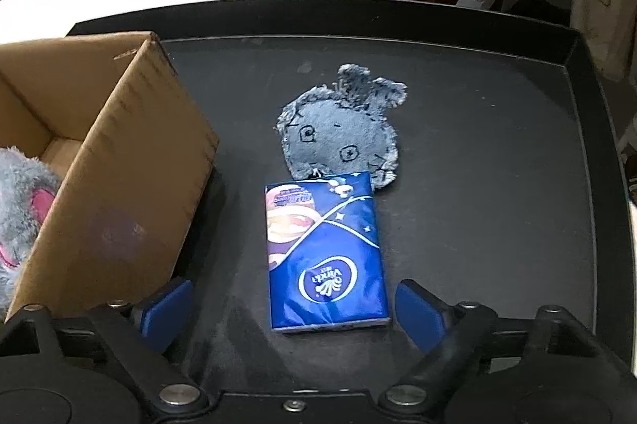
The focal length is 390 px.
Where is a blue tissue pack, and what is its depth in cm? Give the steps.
Pixel: (325, 253)
Edge pixels: (268, 257), (380, 248)
Size in the image = √((380 − 268)² + (257 − 248)²) = 112 px
Actual size ≈ 5.0 cm
Depth = focal length × actual size / size in the image = 390 × 5.0 / 112 = 17.4 cm
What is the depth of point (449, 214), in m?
0.187
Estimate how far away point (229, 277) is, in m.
0.191
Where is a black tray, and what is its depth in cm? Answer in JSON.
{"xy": [542, 108], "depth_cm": 20.6}
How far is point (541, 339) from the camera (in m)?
0.070
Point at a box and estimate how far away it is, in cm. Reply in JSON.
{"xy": [139, 180], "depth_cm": 14.5}
